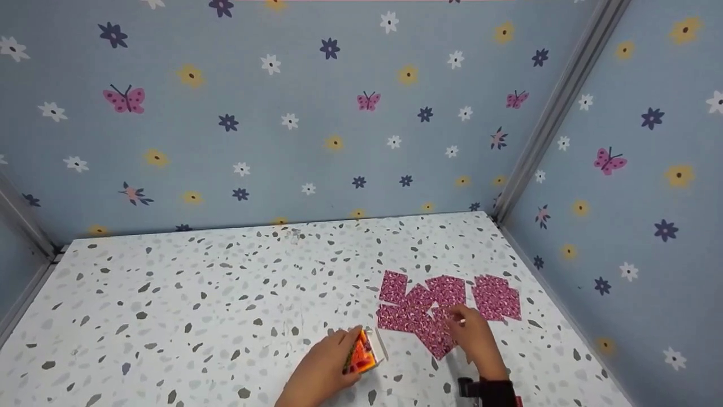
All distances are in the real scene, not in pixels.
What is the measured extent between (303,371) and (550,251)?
2.338 ft

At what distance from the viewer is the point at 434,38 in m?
0.61

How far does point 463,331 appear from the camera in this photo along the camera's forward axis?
51.7 cm

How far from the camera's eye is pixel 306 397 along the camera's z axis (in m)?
0.38

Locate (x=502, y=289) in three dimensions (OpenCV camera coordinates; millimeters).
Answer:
(325, 201, 729)

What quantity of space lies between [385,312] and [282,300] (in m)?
0.23

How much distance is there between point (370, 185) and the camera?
800mm

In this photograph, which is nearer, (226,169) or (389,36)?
(389,36)

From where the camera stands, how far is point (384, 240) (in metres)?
0.81

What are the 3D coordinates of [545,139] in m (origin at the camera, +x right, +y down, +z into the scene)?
(0.462, -0.179, 0.783)

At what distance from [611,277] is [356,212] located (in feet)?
2.02

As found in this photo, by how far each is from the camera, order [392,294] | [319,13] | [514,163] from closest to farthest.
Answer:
[319,13]
[392,294]
[514,163]

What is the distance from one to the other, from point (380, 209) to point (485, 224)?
33.4 centimetres

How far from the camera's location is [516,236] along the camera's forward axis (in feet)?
3.07

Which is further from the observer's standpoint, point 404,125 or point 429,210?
point 429,210

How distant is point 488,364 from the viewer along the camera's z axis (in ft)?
1.49

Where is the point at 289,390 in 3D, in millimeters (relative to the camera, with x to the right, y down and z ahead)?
(-105, 240, 390)

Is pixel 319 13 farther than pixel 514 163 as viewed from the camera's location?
No

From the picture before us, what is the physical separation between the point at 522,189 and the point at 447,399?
0.62 meters

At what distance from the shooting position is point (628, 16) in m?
0.58

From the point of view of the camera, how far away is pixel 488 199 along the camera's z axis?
3.074 feet

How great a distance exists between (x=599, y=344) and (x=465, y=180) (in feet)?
1.64

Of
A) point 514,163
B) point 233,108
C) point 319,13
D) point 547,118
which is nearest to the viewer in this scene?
point 319,13
